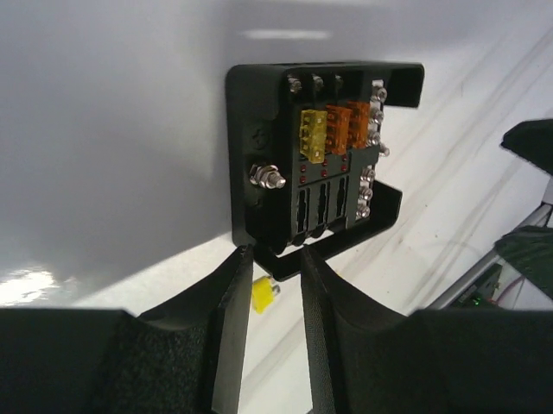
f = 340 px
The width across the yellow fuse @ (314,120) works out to 1.0cm.
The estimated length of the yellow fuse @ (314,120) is 2.0cm.
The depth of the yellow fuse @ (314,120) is 12.8cm.
